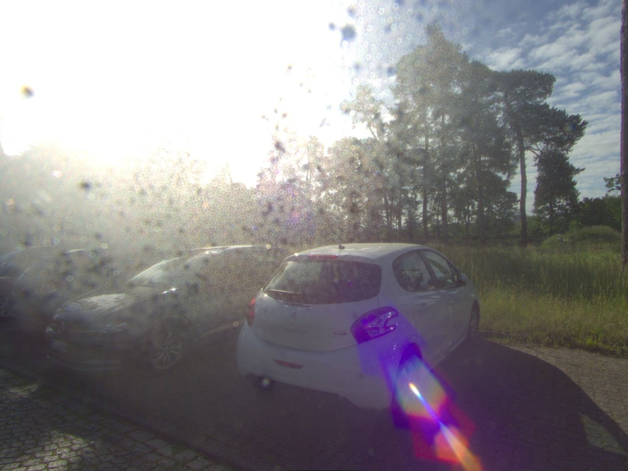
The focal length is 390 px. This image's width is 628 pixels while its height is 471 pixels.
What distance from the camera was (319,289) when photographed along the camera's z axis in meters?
3.53

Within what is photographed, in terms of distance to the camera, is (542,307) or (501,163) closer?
(542,307)

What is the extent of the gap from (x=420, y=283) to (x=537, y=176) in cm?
4509

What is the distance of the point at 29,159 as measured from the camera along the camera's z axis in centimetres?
1749

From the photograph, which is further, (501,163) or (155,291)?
(501,163)

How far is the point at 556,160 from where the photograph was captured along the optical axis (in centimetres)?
4140

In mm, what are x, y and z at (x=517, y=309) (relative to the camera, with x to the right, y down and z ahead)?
(3521, 1228, 6569)

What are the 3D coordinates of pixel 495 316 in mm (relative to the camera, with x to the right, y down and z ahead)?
(3035, 1296, 6328)

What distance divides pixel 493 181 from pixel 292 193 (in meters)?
31.2

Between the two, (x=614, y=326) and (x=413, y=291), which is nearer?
(x=413, y=291)

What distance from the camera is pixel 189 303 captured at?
4801 mm

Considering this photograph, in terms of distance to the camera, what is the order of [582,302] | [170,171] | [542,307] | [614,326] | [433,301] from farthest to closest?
[170,171] > [542,307] > [582,302] > [614,326] > [433,301]

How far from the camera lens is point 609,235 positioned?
56061mm

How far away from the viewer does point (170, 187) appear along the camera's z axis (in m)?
33.0

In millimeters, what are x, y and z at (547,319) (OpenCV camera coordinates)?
(3643, 1255, 5900)

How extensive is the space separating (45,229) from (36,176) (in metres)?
58.4

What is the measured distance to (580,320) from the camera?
18.4 ft

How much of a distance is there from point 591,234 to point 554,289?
6122 centimetres

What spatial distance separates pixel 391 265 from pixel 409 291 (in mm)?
282

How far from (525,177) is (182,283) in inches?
1720

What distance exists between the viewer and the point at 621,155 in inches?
479

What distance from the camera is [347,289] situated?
328 cm

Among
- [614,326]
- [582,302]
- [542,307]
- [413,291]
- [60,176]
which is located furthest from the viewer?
[60,176]
